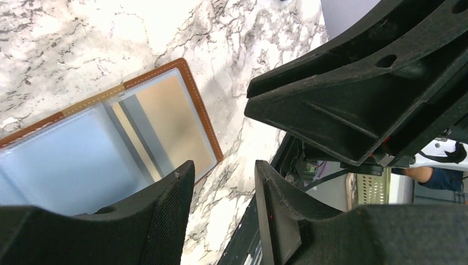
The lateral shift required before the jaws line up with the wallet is 75 millimetres left.
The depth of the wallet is 141 millimetres.
